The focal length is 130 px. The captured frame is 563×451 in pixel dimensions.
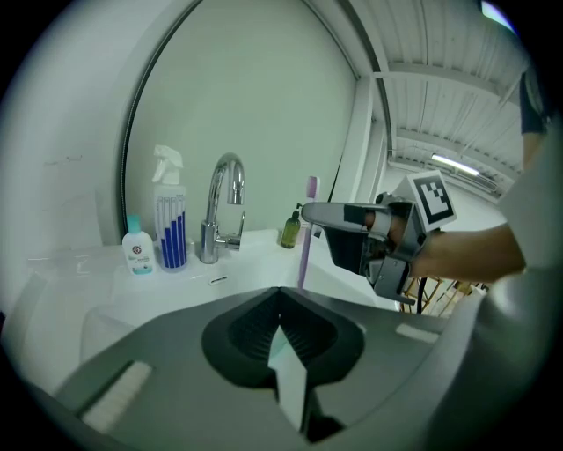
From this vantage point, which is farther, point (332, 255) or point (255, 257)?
point (255, 257)

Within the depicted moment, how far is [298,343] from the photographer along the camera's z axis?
7.7 centimetres

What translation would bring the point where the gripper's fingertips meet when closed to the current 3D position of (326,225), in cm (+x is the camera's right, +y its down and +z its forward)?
(4.6, -5.3, 4.1)

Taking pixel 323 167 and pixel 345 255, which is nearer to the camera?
pixel 345 255

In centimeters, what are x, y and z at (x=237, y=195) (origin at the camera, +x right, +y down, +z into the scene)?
(-5.9, -3.9, 17.3)

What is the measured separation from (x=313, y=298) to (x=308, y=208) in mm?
106

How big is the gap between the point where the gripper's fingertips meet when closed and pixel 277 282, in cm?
38.9

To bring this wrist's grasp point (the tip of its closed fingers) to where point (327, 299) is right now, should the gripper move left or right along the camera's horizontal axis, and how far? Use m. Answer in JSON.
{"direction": "right", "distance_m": 0.025}

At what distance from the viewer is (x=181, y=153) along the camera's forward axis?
0.358 meters

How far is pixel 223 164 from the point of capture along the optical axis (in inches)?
8.40

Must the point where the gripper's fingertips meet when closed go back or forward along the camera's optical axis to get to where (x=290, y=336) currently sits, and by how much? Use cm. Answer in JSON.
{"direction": "back", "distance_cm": 2.4}

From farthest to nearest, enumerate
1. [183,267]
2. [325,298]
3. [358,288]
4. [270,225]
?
1. [270,225]
2. [358,288]
3. [183,267]
4. [325,298]

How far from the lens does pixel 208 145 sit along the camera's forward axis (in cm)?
41.3

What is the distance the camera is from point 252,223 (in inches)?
28.50

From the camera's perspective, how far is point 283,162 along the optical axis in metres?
0.721

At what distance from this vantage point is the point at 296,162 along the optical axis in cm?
79.7

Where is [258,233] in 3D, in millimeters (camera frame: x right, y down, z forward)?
(-83, 35, 488)

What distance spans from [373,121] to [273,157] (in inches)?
93.47

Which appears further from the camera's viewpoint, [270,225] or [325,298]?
[270,225]

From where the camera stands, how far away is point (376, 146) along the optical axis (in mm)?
1717

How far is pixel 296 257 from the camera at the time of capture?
1.637ft

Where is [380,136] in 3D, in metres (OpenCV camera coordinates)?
(1.663, -1.474, 1.651)

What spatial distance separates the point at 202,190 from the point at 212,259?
29.6 cm

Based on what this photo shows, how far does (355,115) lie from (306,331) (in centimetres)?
179.7

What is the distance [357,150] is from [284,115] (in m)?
0.980

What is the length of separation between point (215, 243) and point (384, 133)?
3.138m

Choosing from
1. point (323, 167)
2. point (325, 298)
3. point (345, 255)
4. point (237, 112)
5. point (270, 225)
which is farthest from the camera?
point (323, 167)
